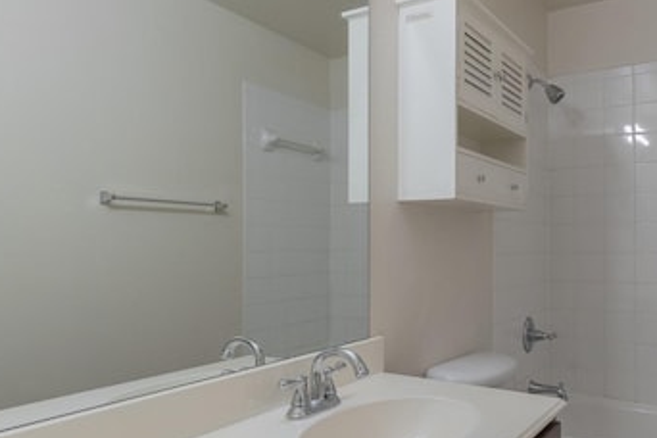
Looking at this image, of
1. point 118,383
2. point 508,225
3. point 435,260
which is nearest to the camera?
point 118,383

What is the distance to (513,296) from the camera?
2.24 metres

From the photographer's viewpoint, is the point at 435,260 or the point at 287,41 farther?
the point at 435,260

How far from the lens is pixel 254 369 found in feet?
3.75

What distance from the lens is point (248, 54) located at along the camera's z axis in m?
1.23

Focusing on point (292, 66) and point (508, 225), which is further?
point (508, 225)

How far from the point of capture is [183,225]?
3.52 feet

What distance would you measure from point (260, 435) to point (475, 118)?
1.14m

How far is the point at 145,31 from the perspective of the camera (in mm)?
1041

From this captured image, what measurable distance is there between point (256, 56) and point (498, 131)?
37.0 inches

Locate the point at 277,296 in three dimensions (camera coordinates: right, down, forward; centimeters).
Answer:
(-11, 19, 127)

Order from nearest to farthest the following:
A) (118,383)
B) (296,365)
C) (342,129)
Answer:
(118,383)
(296,365)
(342,129)

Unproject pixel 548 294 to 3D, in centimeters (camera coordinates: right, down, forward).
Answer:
(118, 41, 258)

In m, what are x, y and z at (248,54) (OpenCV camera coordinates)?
(-0.16, -0.36, 1.23)

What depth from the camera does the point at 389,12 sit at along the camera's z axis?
1.59m

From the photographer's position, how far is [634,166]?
7.71 feet

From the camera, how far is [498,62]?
65.4 inches

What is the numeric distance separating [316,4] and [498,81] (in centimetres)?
64

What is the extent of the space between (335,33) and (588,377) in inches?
82.5

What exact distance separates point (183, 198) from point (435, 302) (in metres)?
0.96

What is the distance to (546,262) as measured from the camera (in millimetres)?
2591

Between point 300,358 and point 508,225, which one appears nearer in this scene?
point 300,358

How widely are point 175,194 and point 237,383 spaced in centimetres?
39
